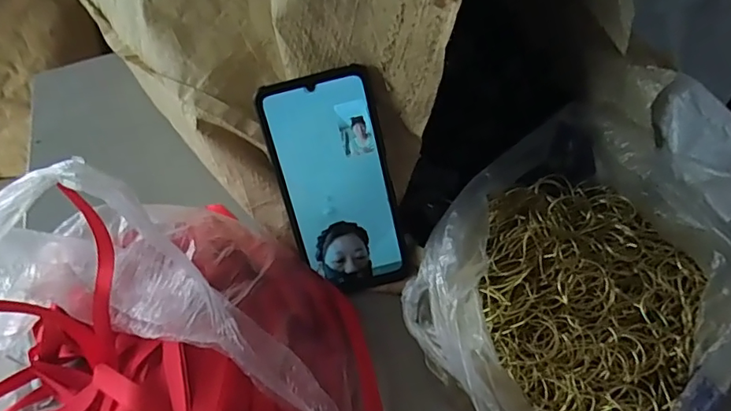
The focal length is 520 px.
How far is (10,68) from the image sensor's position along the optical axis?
137.3 centimetres

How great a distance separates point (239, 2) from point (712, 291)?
37.2 centimetres

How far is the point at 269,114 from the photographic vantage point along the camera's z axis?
1.181ft

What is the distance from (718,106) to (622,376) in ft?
0.644

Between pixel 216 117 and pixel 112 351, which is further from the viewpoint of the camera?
pixel 216 117

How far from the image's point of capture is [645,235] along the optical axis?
0.361 metres

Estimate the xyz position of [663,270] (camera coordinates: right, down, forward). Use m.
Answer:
(0.191, 0.042, 0.337)

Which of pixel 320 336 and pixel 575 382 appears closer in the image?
pixel 575 382

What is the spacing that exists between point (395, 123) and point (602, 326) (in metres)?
0.195

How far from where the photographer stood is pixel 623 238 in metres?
0.351

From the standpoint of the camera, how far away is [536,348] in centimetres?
31.9

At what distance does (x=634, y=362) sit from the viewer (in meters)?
0.309

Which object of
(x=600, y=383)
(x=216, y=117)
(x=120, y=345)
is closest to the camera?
(x=600, y=383)

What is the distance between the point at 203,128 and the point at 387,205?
5.75 inches

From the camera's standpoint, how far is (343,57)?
0.365 m

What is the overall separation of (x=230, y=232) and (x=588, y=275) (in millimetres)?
252

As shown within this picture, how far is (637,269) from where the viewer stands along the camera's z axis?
0.336m

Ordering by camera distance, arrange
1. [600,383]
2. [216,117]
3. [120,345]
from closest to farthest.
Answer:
[600,383] < [120,345] < [216,117]

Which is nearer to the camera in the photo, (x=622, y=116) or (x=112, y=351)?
(x=112, y=351)

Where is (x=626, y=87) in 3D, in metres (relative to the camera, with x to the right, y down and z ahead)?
(0.191, -0.087, 0.383)

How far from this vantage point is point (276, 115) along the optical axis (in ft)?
1.186

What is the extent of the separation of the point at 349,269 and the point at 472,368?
13.9cm

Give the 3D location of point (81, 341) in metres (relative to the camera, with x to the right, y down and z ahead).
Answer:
(-0.173, 0.083, 0.319)
